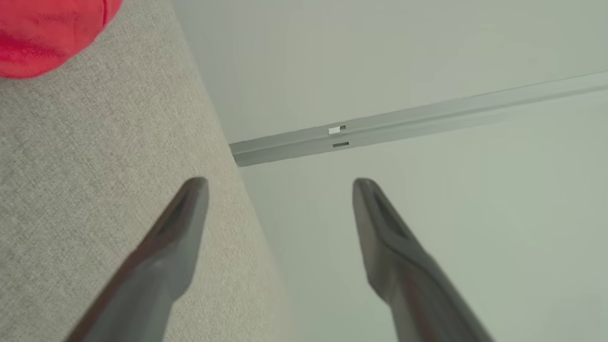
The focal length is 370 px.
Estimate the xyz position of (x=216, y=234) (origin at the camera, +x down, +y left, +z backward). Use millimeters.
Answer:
(58, 80, -323)

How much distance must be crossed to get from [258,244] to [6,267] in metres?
0.322

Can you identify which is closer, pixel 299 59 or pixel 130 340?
pixel 130 340

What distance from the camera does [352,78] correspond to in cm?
68.2

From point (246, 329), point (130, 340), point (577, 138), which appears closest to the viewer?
point (130, 340)

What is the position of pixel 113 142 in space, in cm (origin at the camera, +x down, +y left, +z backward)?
(-1.7, 11.5, -20.6)

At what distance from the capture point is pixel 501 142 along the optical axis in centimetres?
70.7

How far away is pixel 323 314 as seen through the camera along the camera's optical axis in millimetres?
1037

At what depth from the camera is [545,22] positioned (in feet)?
1.987

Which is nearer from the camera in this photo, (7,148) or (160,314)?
(160,314)

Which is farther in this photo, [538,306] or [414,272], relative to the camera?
[538,306]

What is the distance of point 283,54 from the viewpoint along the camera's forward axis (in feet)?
2.194

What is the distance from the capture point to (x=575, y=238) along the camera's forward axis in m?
0.805

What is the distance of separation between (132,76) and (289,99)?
19.72 inches

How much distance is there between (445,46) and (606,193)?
0.453 meters

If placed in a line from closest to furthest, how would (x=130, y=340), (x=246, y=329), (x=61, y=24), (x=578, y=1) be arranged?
(x=130, y=340)
(x=61, y=24)
(x=246, y=329)
(x=578, y=1)

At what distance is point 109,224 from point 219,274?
0.142m

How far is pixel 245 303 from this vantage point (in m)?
0.365

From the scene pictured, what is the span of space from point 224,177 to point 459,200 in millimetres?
572

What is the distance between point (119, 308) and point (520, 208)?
0.857 m

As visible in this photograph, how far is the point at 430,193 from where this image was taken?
30.39 inches

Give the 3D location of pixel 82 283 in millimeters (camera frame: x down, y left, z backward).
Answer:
(56, 110, -168)

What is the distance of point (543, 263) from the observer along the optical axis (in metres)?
0.844
